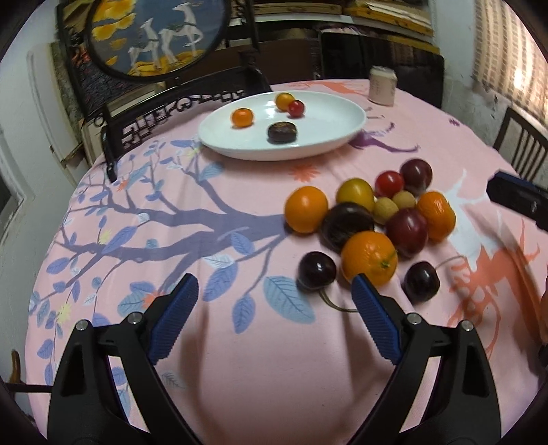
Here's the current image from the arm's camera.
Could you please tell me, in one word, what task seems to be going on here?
Sorting
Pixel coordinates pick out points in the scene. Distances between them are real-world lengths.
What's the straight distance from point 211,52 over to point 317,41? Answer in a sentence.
It's about 88.1 centimetres.
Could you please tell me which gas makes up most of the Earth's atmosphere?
Nitrogen
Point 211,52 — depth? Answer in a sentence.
Point 211,52 sits about 32.8 centimetres away.
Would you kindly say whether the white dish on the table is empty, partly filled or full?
The white dish is only partly filled, with a few small round items in it.
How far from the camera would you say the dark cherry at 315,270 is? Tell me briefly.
Maybe 12.9 centimetres.
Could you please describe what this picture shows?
Black gripper-like fingers reach over a table with a pink, leaf-patterned covering, where a pile of round, fruit-like items in orange, dark red and near-black lies in front of a white dish holding a few more.
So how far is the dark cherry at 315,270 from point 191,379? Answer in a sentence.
I'd say 11.5 centimetres.
